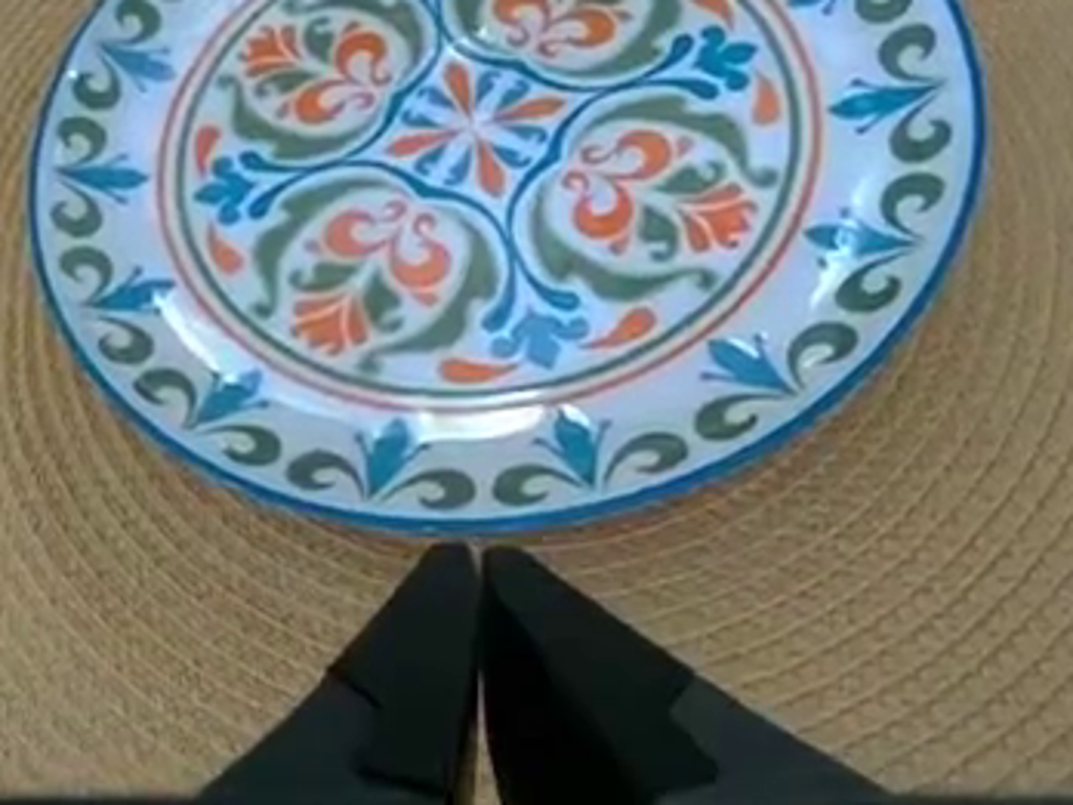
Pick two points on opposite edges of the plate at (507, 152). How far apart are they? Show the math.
Real size ≈ 20.0 cm
Opposite edges: (32, 202), (972, 202)
Size in pixels = 972 - 32 = 940 px
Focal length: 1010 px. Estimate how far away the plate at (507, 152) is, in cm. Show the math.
Depth = focal length · real size / size in pixels = 1010 · 20.0 / 940 = 21.5 cm
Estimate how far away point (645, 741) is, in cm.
6.4
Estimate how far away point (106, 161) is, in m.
0.243
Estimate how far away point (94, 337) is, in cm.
21.6
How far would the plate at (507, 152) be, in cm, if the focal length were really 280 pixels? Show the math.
Depth = focal length · real size / size in pixels = 280 · 20.0 / 940 = 6.0 cm
